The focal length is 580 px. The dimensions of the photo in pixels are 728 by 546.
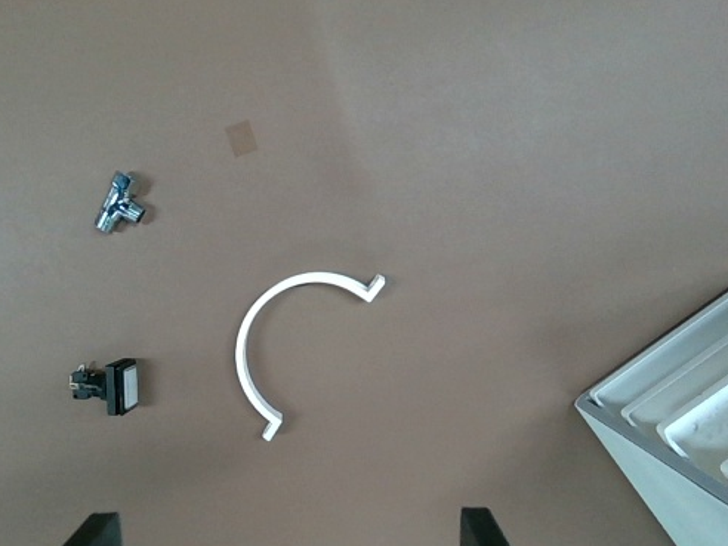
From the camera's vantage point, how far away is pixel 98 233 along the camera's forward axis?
547 millimetres

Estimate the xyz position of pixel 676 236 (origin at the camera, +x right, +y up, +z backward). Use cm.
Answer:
(31.8, 3.7, -60.3)

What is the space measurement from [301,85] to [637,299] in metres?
0.40

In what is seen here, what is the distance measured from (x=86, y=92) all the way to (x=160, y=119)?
0.07 m

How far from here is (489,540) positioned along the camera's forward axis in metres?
0.13

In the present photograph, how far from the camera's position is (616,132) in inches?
23.23

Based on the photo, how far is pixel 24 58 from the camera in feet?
1.74

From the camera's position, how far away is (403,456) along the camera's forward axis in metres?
0.59

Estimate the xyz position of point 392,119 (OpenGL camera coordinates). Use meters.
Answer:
(0.027, 0.149, -0.568)

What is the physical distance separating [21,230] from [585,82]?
0.57 meters

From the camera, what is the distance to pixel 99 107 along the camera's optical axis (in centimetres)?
54.0

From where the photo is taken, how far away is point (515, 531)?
1.997ft

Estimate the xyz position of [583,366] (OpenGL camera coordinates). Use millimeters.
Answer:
(227, -97, -603)

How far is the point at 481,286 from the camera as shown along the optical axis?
23.13 inches

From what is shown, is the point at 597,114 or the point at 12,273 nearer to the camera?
the point at 12,273

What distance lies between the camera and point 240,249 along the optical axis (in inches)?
22.11

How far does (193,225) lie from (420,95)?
0.837 feet

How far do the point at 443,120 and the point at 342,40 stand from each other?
12.3 cm

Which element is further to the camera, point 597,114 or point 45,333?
point 597,114

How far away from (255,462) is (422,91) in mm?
408
